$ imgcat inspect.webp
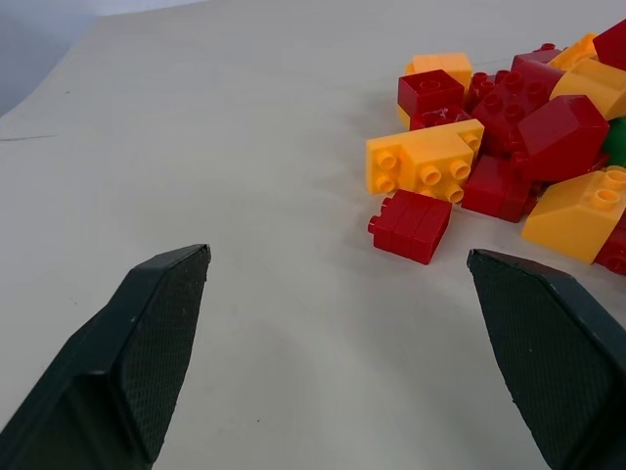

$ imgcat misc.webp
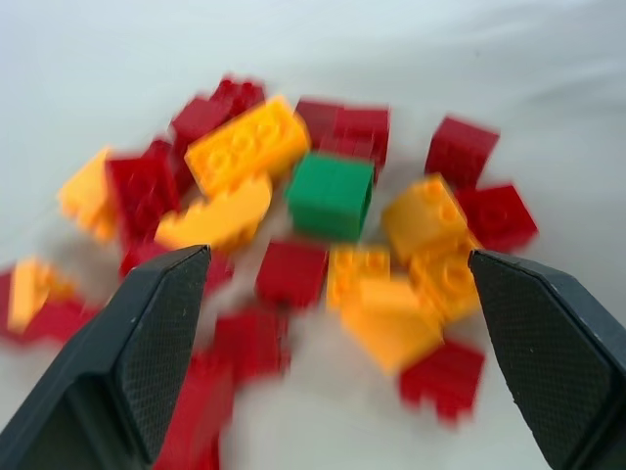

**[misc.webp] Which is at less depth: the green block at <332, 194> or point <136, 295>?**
Of point <136, 295> and the green block at <332, 194>, the one nearer the lens is point <136, 295>.

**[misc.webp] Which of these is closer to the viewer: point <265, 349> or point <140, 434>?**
Comparing point <265, 349> and point <140, 434>, the smaller distance from the camera belongs to point <140, 434>.

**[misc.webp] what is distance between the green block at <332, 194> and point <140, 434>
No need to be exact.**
The green block at <332, 194> and point <140, 434> sit about 14 centimeters from each other.

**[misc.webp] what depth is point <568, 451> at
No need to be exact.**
Point <568, 451> appears at a camera distance of 7 centimeters.

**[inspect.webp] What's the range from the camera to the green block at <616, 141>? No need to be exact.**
Seen from the camera, the green block at <616, 141> lies at a depth of 17 centimeters.

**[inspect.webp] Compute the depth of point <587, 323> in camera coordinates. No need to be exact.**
Point <587, 323> lies at roughly 6 centimeters from the camera.

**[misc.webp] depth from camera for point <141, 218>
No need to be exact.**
From the lens, point <141, 218> is about 19 centimeters away.

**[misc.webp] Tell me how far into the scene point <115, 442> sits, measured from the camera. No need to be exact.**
The range from the camera to point <115, 442> is 6 centimeters.

